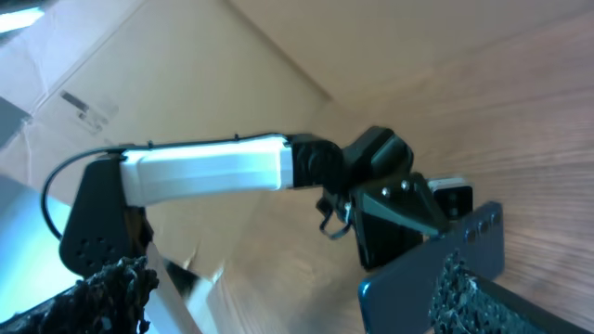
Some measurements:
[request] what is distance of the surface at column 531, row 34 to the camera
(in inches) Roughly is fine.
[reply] Estimated at 20 in.
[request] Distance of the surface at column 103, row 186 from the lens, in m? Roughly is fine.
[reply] Approximately 0.29 m.
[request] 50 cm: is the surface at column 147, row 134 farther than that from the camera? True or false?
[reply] True.
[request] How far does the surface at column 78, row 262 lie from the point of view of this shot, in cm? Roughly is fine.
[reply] Depth: 29 cm.
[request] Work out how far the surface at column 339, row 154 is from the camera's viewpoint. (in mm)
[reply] I'd estimate 354 mm.
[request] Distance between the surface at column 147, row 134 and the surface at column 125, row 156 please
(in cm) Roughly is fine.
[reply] It comes to 66 cm.
